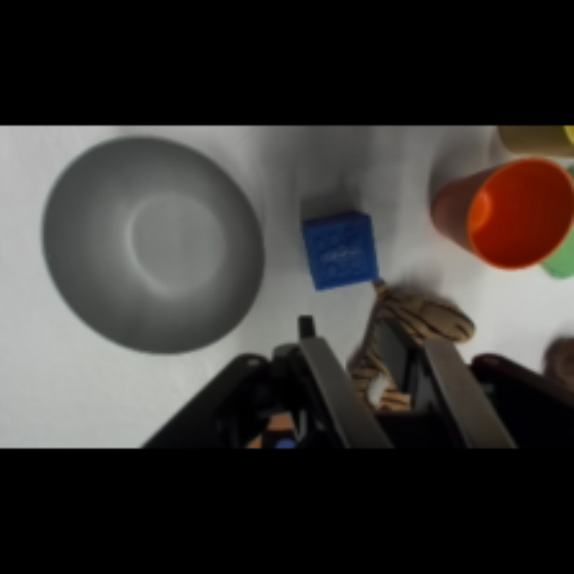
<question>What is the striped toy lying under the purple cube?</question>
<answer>The cube near the striped toy is blue, not purple, and the toy is beside it rather than under it.</answer>
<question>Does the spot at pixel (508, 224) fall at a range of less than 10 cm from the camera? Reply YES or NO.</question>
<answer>NO</answer>
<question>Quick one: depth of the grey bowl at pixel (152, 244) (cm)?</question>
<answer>30.9 cm</answer>
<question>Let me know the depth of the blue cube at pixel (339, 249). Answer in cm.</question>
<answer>26.4 cm</answer>
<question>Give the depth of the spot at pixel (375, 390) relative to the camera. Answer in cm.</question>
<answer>30.0 cm</answer>
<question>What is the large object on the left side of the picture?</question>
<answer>It is a round grey bowl.</answer>
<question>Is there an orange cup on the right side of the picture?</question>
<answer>Yes, there is an orange cup on the right.</answer>
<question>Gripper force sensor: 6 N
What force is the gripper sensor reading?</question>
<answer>The gripper force sensor reads 6 N.</answer>
